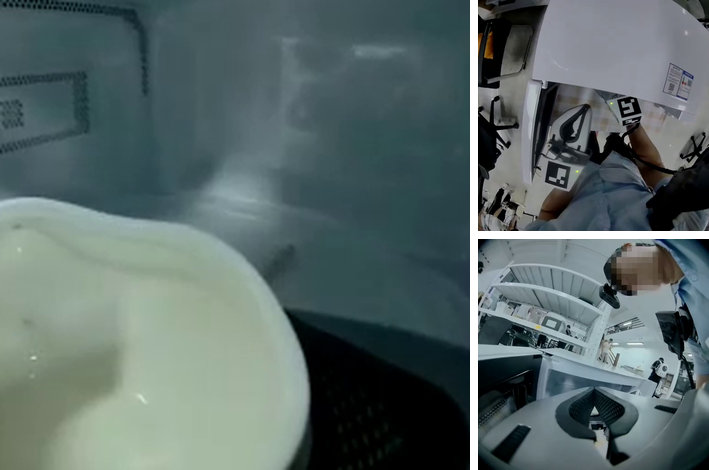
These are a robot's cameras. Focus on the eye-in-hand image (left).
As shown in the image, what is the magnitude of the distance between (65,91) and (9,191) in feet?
0.302

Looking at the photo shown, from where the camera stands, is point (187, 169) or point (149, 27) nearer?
point (149, 27)

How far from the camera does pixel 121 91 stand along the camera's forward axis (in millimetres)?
262

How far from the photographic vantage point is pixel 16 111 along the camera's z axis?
186mm

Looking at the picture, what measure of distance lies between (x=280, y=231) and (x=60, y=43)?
0.211 m

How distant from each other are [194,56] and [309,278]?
188 mm

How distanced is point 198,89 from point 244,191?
0.094 metres

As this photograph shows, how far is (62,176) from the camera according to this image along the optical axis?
0.241 m

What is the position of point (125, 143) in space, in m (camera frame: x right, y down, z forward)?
(-0.093, -0.081, 0.284)

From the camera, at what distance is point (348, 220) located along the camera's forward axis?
26.6cm

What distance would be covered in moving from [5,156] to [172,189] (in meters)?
0.154

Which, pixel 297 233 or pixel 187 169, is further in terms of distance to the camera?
pixel 187 169

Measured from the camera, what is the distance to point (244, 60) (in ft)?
0.820

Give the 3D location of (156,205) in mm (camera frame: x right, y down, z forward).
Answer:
(-63, -24, 278)

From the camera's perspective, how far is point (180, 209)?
27.5 centimetres

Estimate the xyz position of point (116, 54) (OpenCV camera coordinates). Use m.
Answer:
(-0.087, -0.148, 0.241)

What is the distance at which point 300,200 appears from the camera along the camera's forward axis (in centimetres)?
28.0

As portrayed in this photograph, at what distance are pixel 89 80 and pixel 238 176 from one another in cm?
14.9

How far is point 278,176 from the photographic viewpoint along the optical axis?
28.3 cm

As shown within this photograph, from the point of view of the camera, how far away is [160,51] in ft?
0.855
